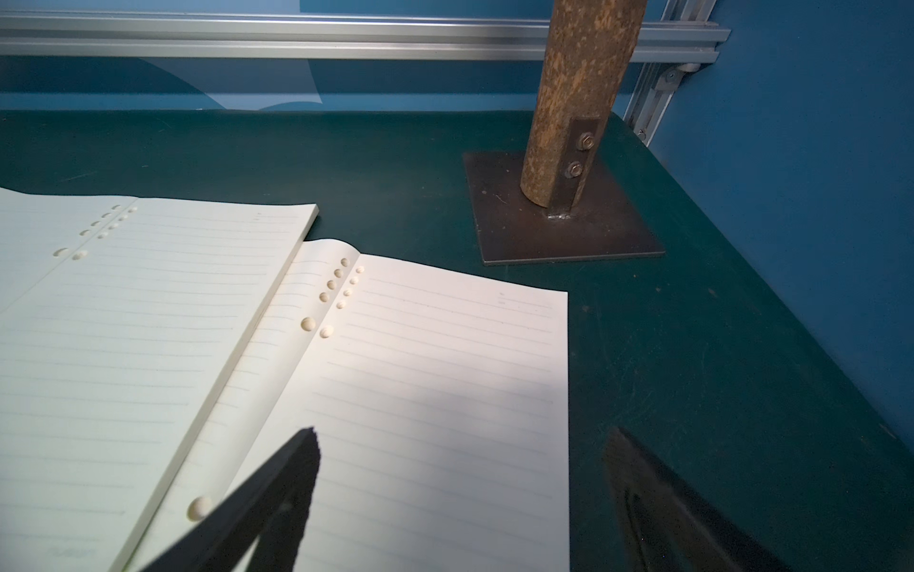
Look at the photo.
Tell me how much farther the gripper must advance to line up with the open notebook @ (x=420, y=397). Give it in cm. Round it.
about 7 cm
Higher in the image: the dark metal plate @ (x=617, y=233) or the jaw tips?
the dark metal plate @ (x=617, y=233)
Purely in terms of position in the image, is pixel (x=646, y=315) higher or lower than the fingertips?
higher
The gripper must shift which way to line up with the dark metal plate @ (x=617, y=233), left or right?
right
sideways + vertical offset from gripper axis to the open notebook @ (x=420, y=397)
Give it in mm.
20 mm to the left / 48 mm down
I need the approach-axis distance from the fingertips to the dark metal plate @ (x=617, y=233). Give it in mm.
about 200 mm
